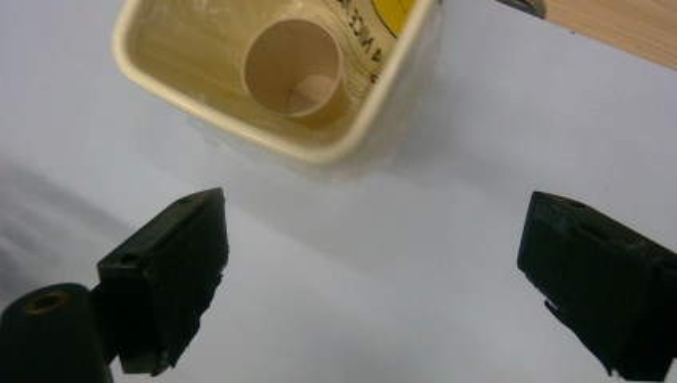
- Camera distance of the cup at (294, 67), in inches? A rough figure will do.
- Looks like 12 inches.
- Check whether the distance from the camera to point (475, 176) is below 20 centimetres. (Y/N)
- N
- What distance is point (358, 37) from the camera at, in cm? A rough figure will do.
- Maybe 30 centimetres.
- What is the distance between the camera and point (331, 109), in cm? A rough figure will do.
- It's roughly 28 centimetres from the lens.
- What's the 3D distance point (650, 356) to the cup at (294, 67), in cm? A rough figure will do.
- ~29 centimetres
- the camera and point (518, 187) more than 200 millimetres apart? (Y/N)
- Y
